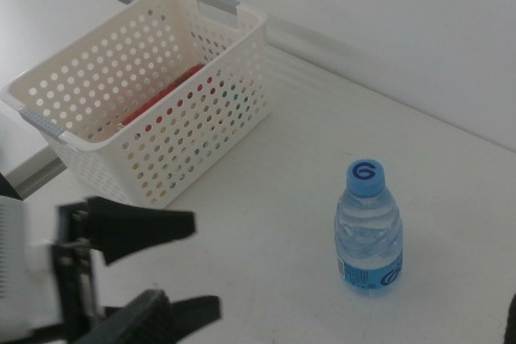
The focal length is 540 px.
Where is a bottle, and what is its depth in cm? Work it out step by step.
Location: (369, 224)
Edges: (334, 227), (402, 227)
Size in the image = 402 - 334 = 68 px
Actual size: about 6.1 cm
Distance from the camera = focal length * actual size / size in the image = 540 * 6.1 / 68 = 48.4 cm
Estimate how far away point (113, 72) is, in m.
0.70
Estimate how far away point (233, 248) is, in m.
0.61
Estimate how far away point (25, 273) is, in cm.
29.7
